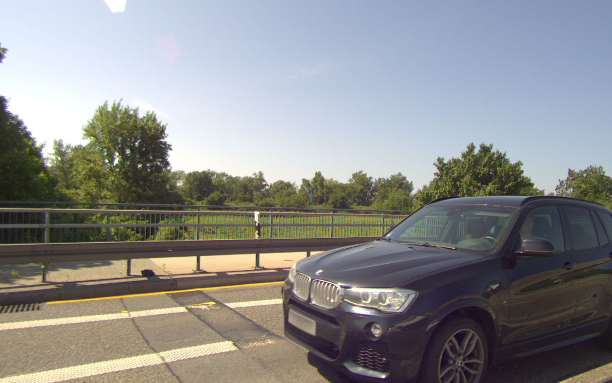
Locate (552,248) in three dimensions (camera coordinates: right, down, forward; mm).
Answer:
(2457, 553, 3997)

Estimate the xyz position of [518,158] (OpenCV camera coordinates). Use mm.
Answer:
(15622, -2294, 29799)

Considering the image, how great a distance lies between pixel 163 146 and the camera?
53.2 meters

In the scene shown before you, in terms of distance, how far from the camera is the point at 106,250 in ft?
22.4

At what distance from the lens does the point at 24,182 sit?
36.4 feet

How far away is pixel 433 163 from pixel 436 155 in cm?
65

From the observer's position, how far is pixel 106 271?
7.35 metres

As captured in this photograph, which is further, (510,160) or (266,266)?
(510,160)

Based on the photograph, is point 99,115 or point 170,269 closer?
point 170,269

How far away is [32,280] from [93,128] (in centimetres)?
4836

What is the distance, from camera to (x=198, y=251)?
7663mm

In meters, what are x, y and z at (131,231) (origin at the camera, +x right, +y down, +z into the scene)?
(-5.39, 1.20, 12.13)

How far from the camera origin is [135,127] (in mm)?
50497

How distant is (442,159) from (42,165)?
26.2 meters

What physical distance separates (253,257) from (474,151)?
79.0 feet

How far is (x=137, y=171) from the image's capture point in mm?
49363

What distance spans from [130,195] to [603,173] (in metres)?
56.0

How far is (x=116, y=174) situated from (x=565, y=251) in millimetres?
51333

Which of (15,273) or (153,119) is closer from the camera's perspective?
(15,273)

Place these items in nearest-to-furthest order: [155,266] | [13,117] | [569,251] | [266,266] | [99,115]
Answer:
1. [569,251]
2. [155,266]
3. [266,266]
4. [13,117]
5. [99,115]

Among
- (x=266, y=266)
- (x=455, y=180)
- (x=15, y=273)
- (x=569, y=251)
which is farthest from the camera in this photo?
(x=455, y=180)

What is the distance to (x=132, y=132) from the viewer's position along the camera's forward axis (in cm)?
4929

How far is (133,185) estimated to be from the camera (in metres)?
49.2
